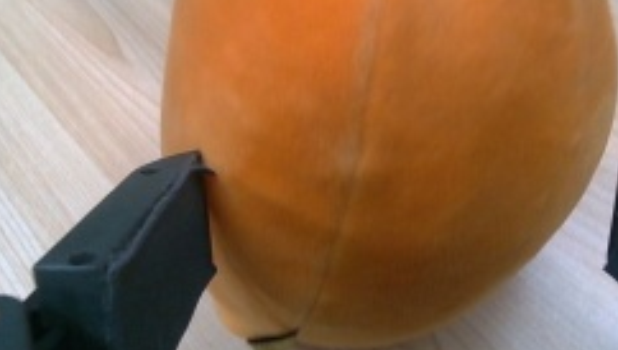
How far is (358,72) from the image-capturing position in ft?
0.278

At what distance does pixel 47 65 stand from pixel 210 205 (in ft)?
0.673

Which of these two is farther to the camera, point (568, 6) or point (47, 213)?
point (47, 213)

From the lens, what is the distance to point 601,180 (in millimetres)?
196

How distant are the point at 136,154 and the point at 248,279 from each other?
143mm

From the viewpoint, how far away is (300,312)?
11.4cm

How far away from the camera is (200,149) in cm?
9.6

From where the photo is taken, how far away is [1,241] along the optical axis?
0.211 meters

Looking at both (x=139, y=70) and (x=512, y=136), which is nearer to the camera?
(x=512, y=136)

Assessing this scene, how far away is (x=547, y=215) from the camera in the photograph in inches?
3.77

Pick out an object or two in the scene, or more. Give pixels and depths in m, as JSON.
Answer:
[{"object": "plush", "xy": [384, 77], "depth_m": 0.084}]

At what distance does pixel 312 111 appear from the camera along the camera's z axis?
0.296 ft

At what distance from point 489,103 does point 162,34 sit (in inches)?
8.51

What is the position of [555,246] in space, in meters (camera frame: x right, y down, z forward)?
(0.085, 0.025, 0.185)

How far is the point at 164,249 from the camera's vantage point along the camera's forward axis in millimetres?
79

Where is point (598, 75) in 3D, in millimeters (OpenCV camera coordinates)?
(54, -18, 97)

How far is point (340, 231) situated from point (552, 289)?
0.363ft

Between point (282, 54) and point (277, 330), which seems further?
point (277, 330)
